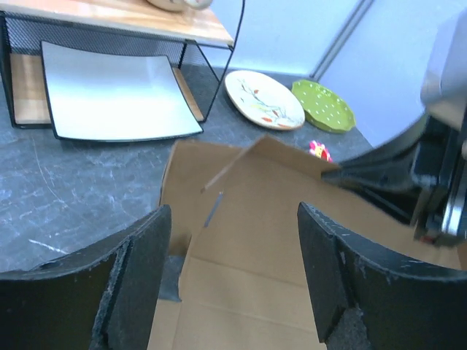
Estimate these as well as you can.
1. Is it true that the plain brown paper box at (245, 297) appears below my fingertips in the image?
yes
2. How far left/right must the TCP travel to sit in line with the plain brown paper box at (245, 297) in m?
right: 0.012
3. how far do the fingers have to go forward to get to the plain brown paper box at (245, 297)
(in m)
0.033
